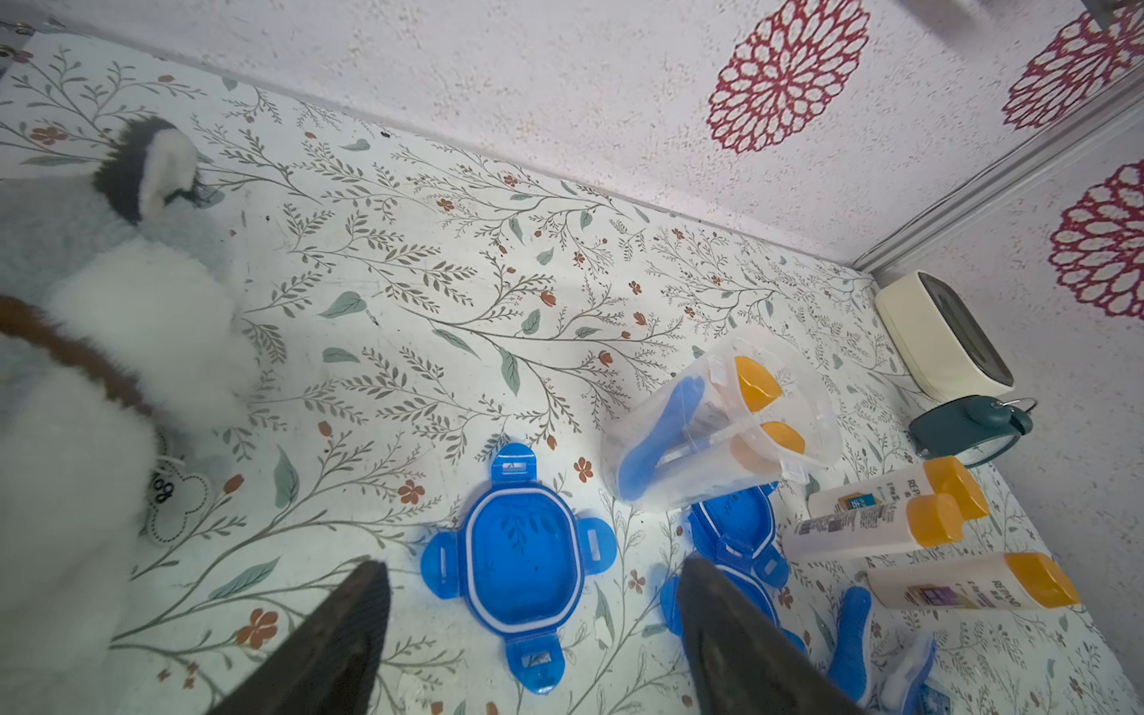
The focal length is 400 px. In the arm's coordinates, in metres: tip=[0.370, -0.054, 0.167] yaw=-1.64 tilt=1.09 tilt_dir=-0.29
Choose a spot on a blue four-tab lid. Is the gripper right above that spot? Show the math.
Blue four-tab lid: at (523, 557)
Going straight down, the gripper lands at: (429, 610)
Gap right in the picture ≈ 0.054 m
Gap up in the picture ≈ 0.028 m
Picture right, in the arm's axes = (cos(yaw), sin(yaw)) = (cos(-1.64), sin(-1.64)) = (-0.069, -0.998)
Picture up, in the arm's axes = (-sin(yaw), cos(yaw)) = (0.998, -0.069)
Move = gap right * picture right + gap up * picture up = 0.054 * (-0.069, -0.998) + 0.028 * (0.998, -0.069) = (0.024, -0.056) m
Goal = tip + move = (0.370, -0.054) + (0.024, -0.056) = (0.394, -0.110) m
Length of the move = sqrt(0.024^2 + (-0.056)^2) = 0.061 m
Lined up (within 0.02 m)? 0.061 >= 0.02, so no
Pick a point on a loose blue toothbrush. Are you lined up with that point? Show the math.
Loose blue toothbrush: at (851, 638)
Going straight down, the gripper lands at: (429, 610)
Gap right in the picture ≈ 0.335 m
Gap up in the picture ≈ -0.014 m
Picture right, in the arm's axes = (cos(yaw), sin(yaw)) = (cos(-1.64), sin(-1.64)) = (-0.069, -0.998)
Picture up, in the arm's axes = (-sin(yaw), cos(yaw)) = (0.998, -0.069)
Move = gap right * picture right + gap up * picture up = 0.335 * (-0.069, -0.998) + (-0.014) * (0.998, -0.069) = (-0.037, -0.333) m
Goal = tip + move = (0.370, -0.054) + (-0.037, -0.333) = (0.333, -0.387) m
Length of the move = sqrt((-0.037)^2 + (-0.333)^2) = 0.335 m
Lined up (within 0.02 m)? 0.335 >= 0.02, so no
